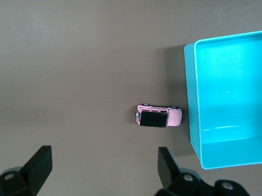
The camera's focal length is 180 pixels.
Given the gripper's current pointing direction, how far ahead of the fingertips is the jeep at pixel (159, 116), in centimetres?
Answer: 31.7 centimetres
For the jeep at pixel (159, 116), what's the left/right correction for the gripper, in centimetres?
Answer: 12.3 centimetres right
